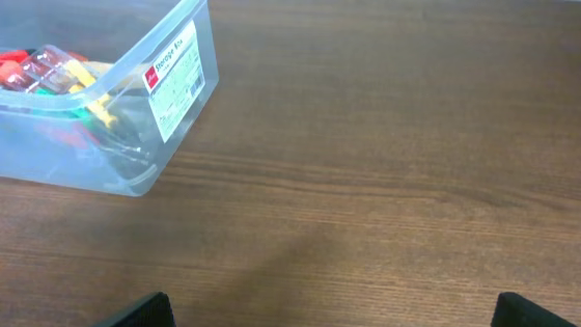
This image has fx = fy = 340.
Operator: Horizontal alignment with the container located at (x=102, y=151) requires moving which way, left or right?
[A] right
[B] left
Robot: B
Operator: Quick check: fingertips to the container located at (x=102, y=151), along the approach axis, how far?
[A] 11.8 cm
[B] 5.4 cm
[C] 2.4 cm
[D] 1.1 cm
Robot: A
